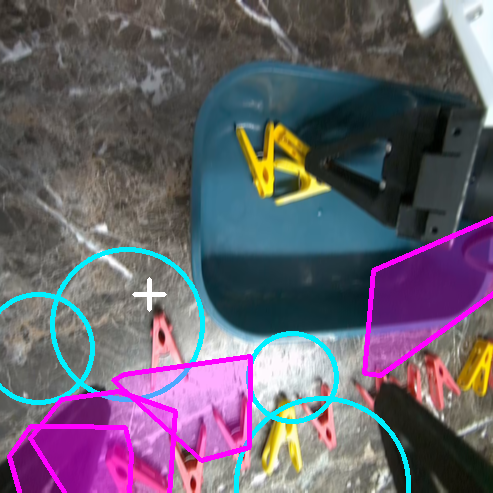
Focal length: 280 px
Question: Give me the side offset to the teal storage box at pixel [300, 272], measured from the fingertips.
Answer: 55 mm to the right

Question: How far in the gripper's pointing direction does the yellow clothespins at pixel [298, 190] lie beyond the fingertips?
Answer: 173 mm

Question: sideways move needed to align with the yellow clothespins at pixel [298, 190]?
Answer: 52 mm to the right

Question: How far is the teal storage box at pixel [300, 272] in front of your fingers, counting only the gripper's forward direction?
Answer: 147 mm

